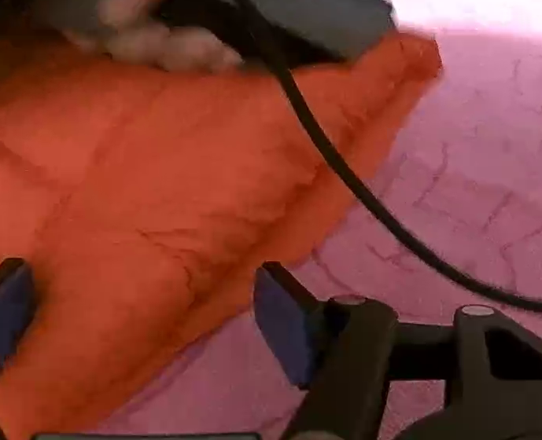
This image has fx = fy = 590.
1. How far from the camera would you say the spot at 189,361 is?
0.169 metres.
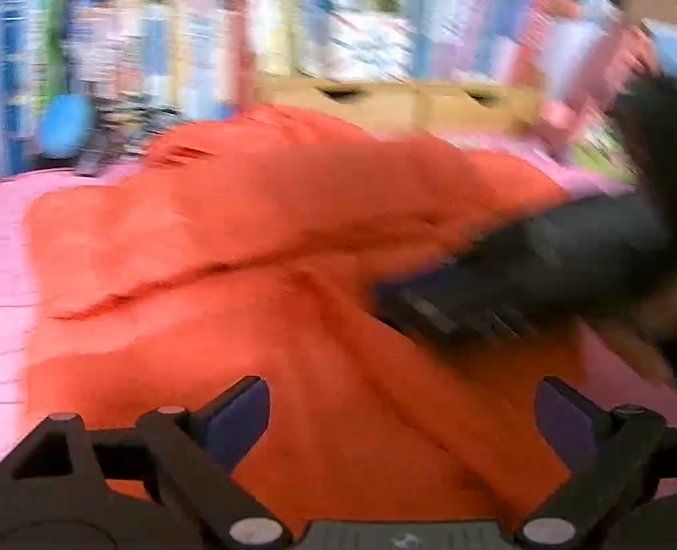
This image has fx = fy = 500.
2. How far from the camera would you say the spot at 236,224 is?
0.324 metres.
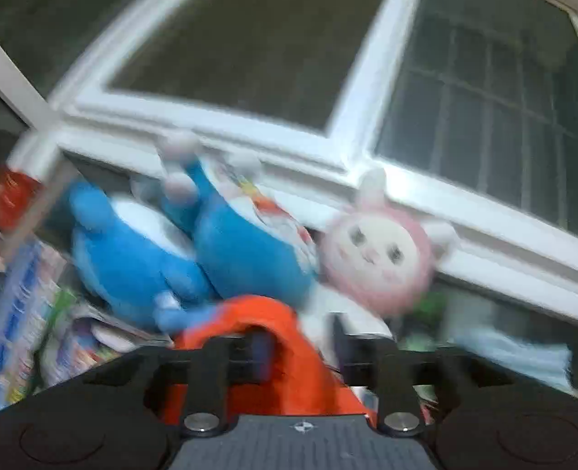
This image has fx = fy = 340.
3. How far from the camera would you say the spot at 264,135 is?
0.552 metres.
